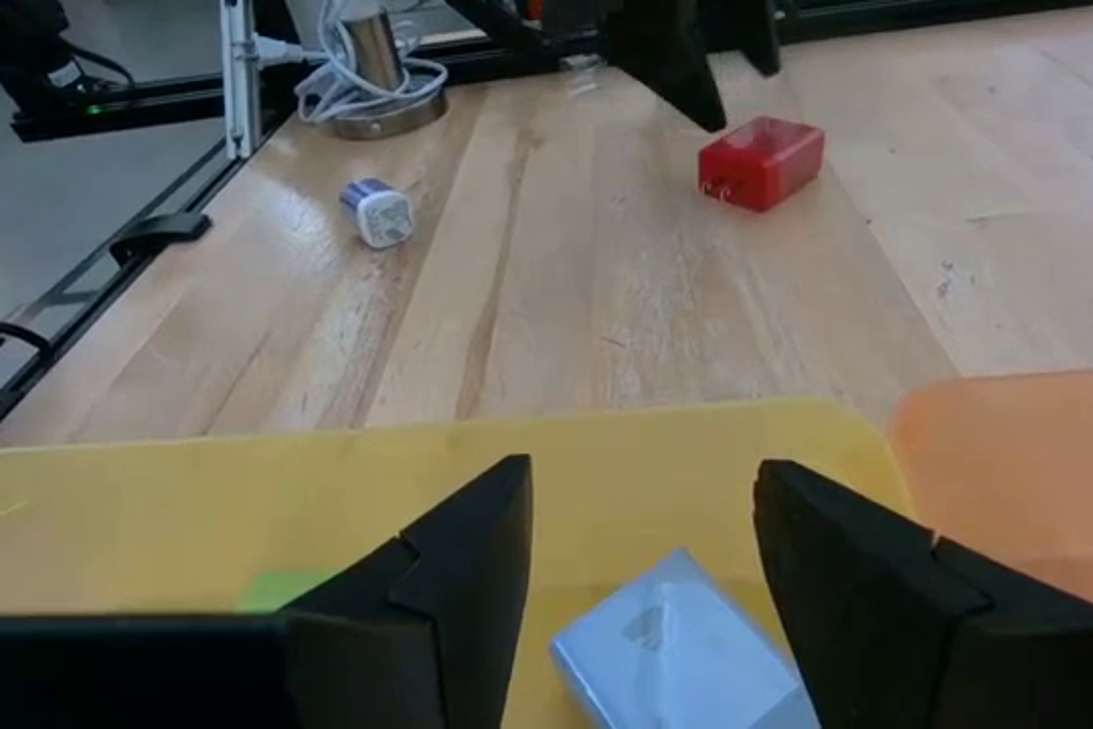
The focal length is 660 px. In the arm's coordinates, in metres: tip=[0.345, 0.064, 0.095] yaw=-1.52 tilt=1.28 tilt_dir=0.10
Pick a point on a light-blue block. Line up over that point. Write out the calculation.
Light-blue block: pixel (683, 638)
Spot straight below the gripper: (672, 688)
Error right in the picture: about 0.004 m
Error up in the picture: about 0.012 m
Picture right, in the arm's axes = (cos(yaw), sin(yaw)) = (cos(-1.52), sin(-1.52)) = (0.051, -0.999)
Picture up, in the arm's axes = (-sin(yaw), cos(yaw)) = (0.999, 0.051)
Move = error right * picture right + error up * picture up = 0.004 * (0.051, -0.999) + 0.012 * (0.999, 0.051) = (0.012, -0.003) m
Target = tip + move = (0.345, 0.064) + (0.012, -0.003) = (0.357, 0.061) m
Length of the move = sqrt(0.012^2 + (-0.003)^2) = 0.012 m
Lined up before the move (within 0.02 m)? 0.012 < 0.02, so yes
